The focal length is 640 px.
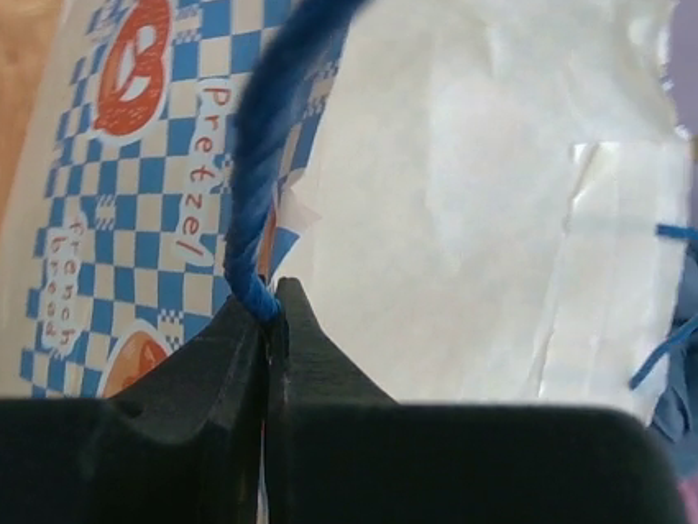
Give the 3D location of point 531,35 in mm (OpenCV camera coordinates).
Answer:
(86, -108, 302)

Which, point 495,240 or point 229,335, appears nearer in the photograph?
point 229,335

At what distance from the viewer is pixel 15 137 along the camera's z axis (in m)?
0.40

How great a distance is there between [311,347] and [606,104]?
0.26 metres

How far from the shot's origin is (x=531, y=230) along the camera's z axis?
31.9 centimetres

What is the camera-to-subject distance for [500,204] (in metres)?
0.32

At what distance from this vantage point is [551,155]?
1.035ft

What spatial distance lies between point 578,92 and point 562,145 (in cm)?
2.6

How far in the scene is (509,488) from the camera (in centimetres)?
3.2

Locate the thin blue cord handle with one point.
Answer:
(273, 133)

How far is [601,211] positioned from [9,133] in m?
0.36

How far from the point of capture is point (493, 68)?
0.31 metres

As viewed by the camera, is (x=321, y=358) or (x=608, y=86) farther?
(x=608, y=86)

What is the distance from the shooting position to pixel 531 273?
1.045 feet

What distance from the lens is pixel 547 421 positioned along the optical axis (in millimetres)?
35

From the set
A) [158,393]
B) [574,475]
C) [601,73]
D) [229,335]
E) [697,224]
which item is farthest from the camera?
[697,224]

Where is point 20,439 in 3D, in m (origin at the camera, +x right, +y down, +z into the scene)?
(-0.017, 0.009, 0.032)
